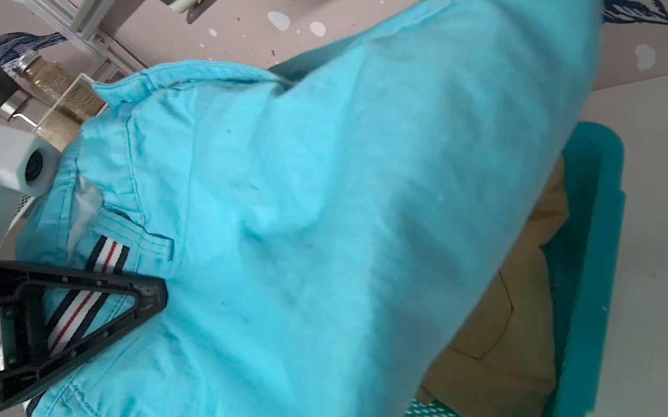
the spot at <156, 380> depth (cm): 17
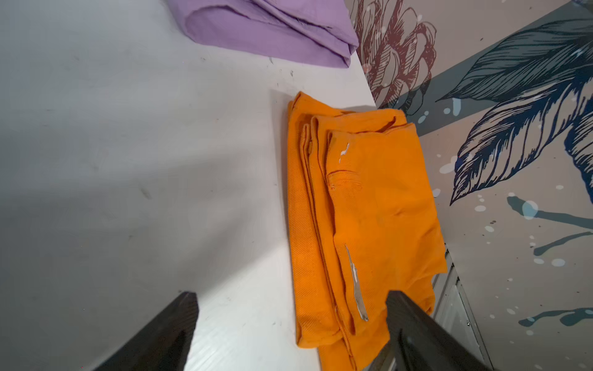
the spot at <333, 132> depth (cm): 22
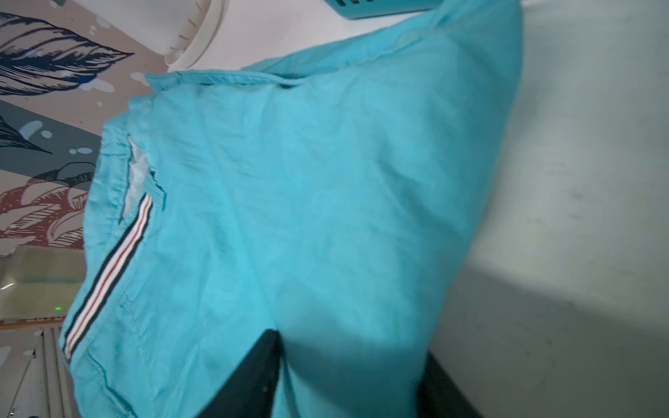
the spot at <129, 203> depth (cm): 20
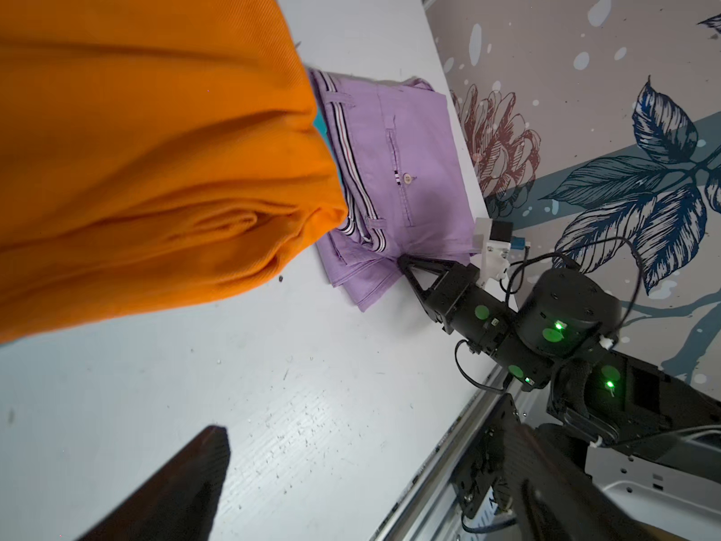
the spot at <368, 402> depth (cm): 38
